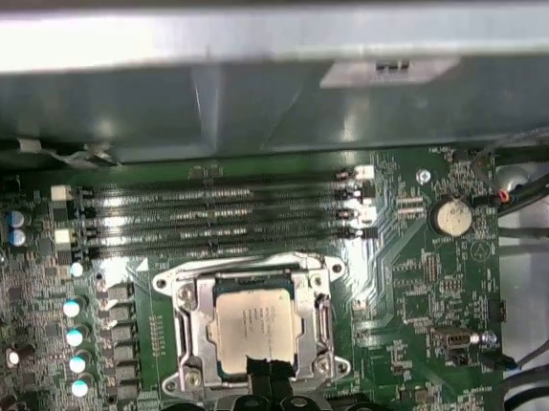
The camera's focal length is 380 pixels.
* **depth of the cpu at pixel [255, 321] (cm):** 20.0
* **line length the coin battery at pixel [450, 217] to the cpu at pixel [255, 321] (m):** 0.121
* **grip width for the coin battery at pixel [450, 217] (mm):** 25
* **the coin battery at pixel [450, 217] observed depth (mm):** 208
